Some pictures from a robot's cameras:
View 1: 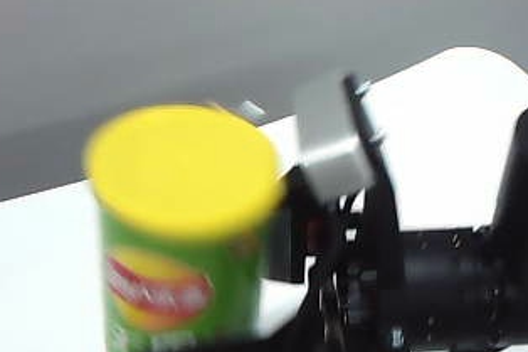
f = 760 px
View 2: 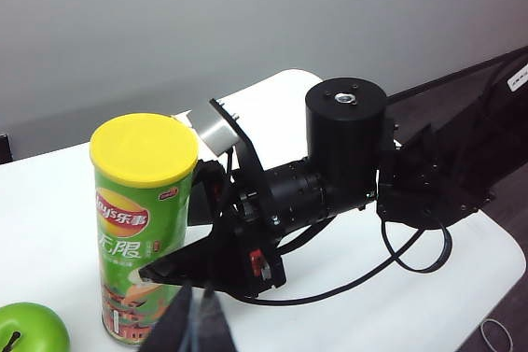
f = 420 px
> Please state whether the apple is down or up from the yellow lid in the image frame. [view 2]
down
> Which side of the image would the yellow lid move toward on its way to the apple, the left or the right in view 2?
left
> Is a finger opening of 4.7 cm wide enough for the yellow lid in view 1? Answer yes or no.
no
